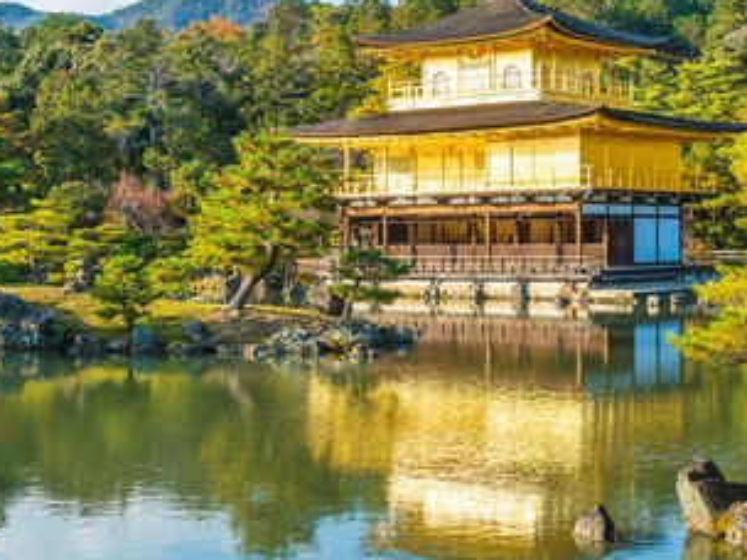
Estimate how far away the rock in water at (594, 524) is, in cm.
943.8
